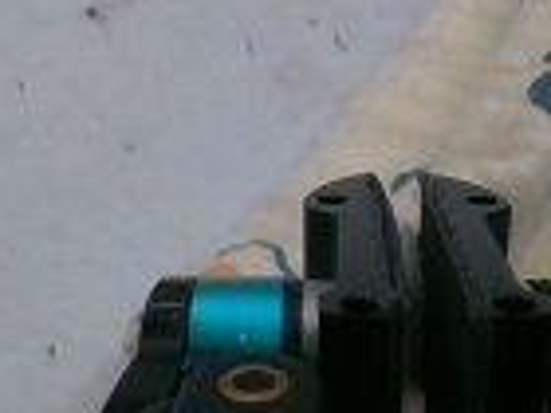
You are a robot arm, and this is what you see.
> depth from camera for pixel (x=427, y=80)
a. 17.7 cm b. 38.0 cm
a. 17.7 cm
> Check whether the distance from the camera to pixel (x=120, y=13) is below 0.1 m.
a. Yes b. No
b. No
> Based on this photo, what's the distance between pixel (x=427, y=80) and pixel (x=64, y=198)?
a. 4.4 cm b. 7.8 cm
b. 7.8 cm
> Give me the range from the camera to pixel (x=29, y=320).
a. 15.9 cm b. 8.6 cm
a. 15.9 cm
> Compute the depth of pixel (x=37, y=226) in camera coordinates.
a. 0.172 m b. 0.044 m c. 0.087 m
a. 0.172 m
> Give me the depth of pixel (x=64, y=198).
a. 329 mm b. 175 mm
b. 175 mm
